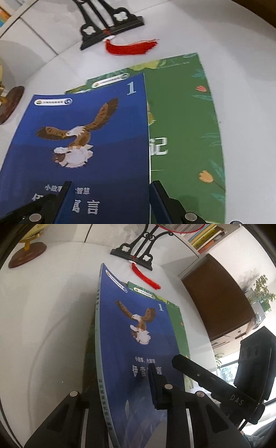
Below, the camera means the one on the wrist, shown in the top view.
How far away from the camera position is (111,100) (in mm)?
190

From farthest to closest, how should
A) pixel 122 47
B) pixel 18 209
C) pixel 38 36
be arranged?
pixel 38 36
pixel 122 47
pixel 18 209

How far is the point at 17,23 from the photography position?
12.57 inches

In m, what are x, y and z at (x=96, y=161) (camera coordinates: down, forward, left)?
(0.045, 0.143, 0.037)

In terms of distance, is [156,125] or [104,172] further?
[156,125]

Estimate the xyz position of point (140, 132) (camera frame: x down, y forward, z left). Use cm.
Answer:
(1.9, 15.4, -0.2)

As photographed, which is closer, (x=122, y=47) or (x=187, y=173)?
(x=187, y=173)

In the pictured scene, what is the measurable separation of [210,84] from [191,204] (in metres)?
0.13

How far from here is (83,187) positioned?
126 millimetres

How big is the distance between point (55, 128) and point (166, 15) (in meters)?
0.31

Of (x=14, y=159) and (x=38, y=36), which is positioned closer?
(x=14, y=159)

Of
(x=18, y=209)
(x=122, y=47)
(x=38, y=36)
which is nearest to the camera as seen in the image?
(x=18, y=209)

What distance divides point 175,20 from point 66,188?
1.062 feet

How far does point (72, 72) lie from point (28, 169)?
224 mm

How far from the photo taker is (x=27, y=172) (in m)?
0.14

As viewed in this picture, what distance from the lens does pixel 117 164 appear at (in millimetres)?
137

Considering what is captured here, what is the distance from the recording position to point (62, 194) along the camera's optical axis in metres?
0.08

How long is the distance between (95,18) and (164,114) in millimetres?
293

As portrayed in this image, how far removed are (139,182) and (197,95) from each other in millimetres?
101

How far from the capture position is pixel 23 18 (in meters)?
0.32

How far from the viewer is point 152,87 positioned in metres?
0.19

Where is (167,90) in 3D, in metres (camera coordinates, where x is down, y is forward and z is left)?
(-0.024, 0.178, -0.032)

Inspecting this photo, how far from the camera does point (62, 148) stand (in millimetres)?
159
